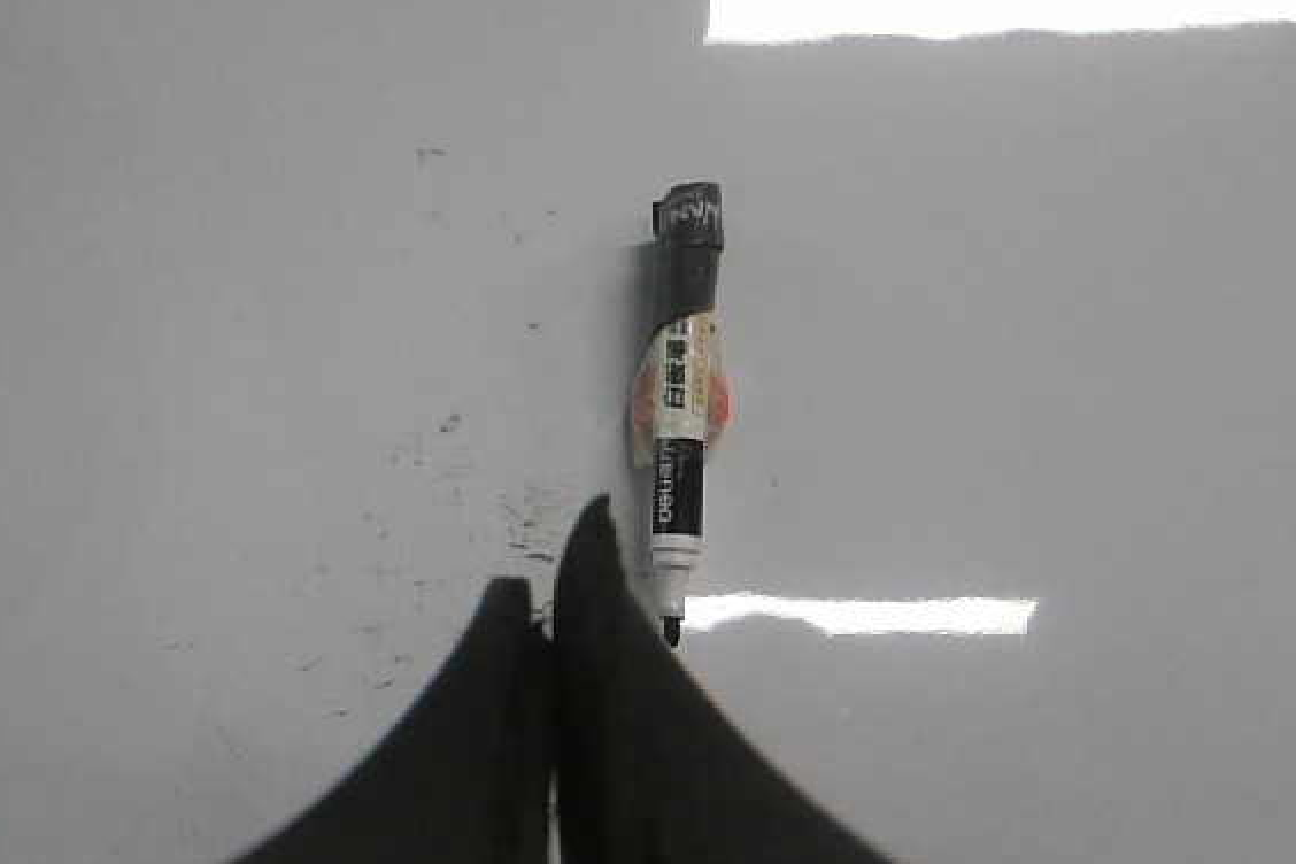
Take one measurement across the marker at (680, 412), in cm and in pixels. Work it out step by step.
Actual size: about 13.0 cm
Edge pixels: (680, 187), (680, 626)
Size in the image = 626 - 187 = 439 px
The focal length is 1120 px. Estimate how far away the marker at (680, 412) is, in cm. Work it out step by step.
Distance = focal length * actual size / size in the image = 1120 * 13.0 / 439 = 33.2 cm
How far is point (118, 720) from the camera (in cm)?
32.9
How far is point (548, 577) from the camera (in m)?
0.339
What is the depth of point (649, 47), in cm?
38.1
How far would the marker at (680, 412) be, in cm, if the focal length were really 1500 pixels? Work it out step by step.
Distance = focal length * actual size / size in the image = 1500 * 13.0 / 439 = 44.4 cm
